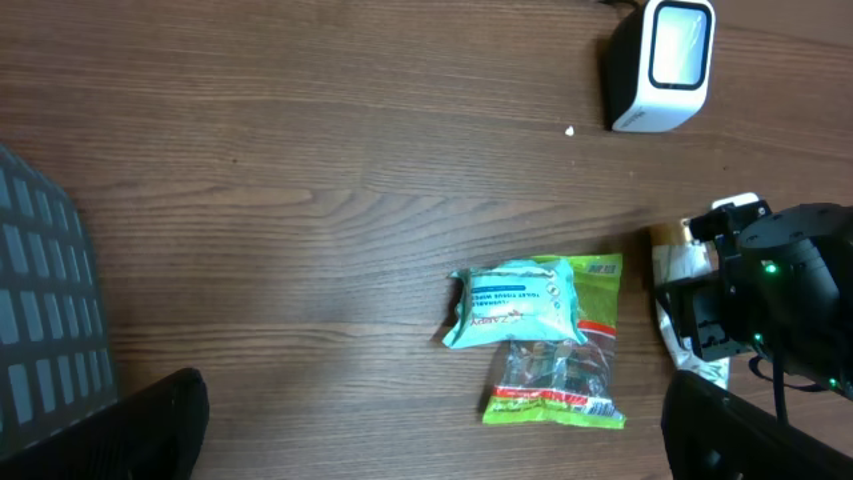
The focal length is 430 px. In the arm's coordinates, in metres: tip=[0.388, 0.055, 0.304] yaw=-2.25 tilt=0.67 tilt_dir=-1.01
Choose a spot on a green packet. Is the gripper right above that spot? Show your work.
Green packet: at (552, 387)
Where the gripper would land: (341, 334)
Error right in the image ≈ 0.196 m
Error up in the image ≈ -0.046 m
Image right, in the arm's axes = (cos(yaw), sin(yaw)) = (cos(-2.25), sin(-2.25)) = (-0.628, -0.778)
Image up, in the arm's axes = (-sin(yaw), cos(yaw)) = (0.778, -0.628)
Move = error right × image right + error up × image up = 0.196 × (-0.628, -0.778) + (-0.046) × (0.778, -0.628) = (-0.159, -0.124) m
New position = tip + move = (0.388, 0.055) + (-0.159, -0.124) = (0.229, -0.069) m
Length of the move = √((-0.159)² + (-0.124)²) = 0.202 m
Lined up (within 0.02 m)? 0.202 ≥ 0.02, so no
